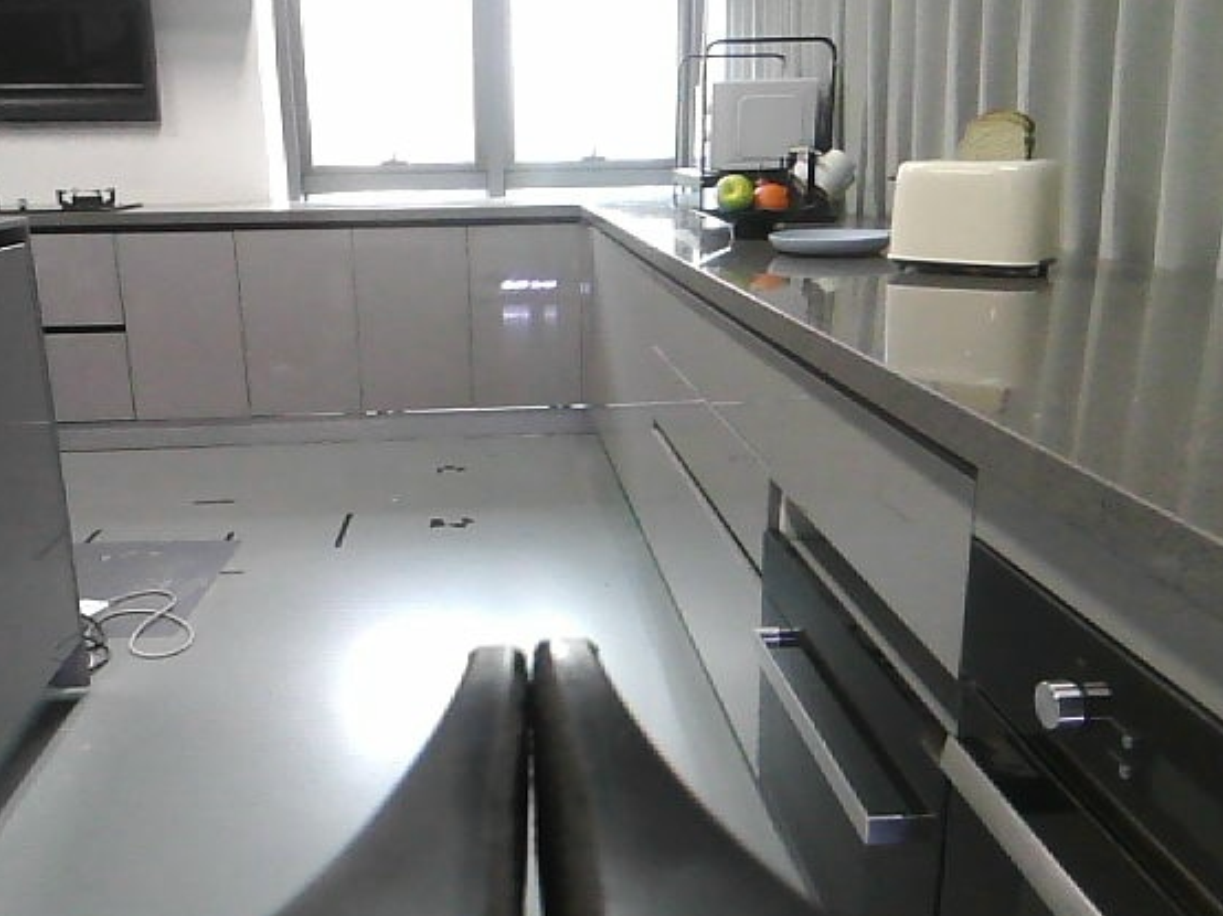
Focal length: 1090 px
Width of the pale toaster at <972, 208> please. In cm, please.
14.2 centimeters

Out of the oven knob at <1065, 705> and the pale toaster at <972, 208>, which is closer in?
the oven knob

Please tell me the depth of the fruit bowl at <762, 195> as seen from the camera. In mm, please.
2241 millimeters

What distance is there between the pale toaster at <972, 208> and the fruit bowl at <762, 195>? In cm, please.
74.3 centimeters

